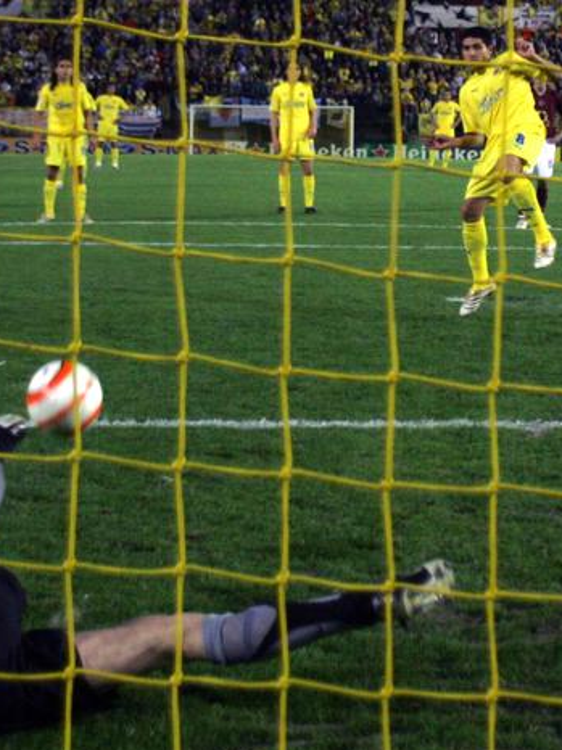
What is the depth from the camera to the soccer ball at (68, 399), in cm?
467.6
